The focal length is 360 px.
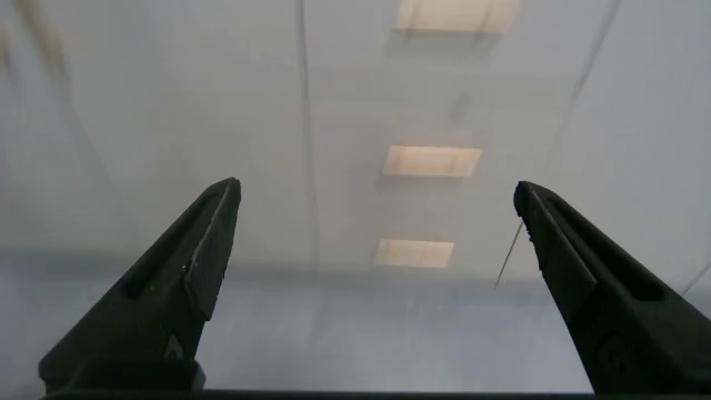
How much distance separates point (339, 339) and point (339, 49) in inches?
23.40

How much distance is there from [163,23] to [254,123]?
0.19 metres

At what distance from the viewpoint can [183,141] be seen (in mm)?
636

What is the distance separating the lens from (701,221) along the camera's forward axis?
2.333 ft

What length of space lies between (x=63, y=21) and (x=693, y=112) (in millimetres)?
953

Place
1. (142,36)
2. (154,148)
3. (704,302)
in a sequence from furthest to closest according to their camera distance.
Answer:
(704,302) → (154,148) → (142,36)

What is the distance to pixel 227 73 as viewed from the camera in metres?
0.55

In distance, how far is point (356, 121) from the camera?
0.59 metres

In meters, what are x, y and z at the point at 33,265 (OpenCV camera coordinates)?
(-0.837, 0.174, 0.941)

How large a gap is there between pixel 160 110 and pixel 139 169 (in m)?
0.15

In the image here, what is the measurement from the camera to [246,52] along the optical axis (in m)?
0.53

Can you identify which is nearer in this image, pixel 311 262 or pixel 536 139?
pixel 536 139

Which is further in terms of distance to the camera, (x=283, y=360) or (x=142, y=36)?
(x=283, y=360)

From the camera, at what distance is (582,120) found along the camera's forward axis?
576 mm

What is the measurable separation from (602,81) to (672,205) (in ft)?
1.11

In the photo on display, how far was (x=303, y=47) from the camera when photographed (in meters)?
0.52

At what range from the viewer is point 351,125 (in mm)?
598

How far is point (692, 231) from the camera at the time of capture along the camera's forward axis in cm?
73.1

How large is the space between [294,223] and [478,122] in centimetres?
40.5

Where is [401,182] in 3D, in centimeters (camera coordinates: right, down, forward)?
(8.9, -2.9, 67.0)

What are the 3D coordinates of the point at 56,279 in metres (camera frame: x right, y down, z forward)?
(-0.752, 0.205, 0.909)

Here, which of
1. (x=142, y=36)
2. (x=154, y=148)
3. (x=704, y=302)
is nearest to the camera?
(x=142, y=36)
